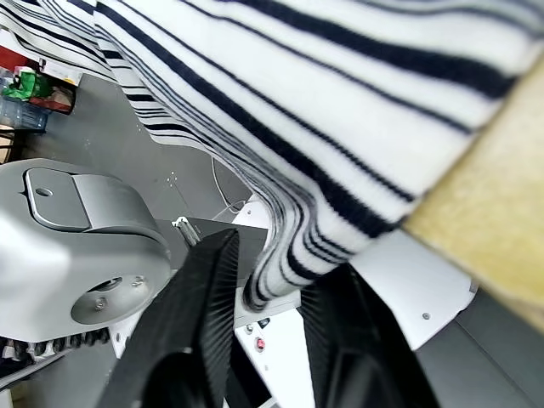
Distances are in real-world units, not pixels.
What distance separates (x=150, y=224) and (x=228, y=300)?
151 millimetres

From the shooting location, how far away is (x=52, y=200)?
156 mm

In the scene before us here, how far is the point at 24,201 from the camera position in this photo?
148mm

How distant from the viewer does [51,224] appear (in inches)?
5.67

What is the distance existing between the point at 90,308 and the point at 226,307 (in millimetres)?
168

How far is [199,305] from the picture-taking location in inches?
2.37

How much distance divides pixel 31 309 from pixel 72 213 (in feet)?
0.19

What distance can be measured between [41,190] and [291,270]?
0.17 m

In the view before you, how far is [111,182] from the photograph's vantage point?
0.20 metres

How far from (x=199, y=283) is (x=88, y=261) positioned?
12.1cm

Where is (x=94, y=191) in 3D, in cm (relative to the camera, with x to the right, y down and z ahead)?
(-12.3, -1.9, 18.0)

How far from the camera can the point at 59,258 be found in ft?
0.45

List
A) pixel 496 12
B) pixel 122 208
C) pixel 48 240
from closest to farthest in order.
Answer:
pixel 496 12
pixel 48 240
pixel 122 208

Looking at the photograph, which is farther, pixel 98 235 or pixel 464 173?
pixel 98 235

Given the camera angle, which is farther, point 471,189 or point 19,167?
point 19,167

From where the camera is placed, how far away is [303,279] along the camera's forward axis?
69 mm

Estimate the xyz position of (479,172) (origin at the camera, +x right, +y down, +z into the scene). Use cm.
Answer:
(3.3, -0.7, 4.0)

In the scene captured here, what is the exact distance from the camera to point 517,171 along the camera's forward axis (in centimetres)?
3.7

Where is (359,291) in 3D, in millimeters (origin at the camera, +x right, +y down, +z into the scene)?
(22, 18, 64)

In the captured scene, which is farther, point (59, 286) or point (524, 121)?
point (59, 286)

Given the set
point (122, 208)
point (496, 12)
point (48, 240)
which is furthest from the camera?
point (122, 208)

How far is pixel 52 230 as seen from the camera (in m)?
0.14
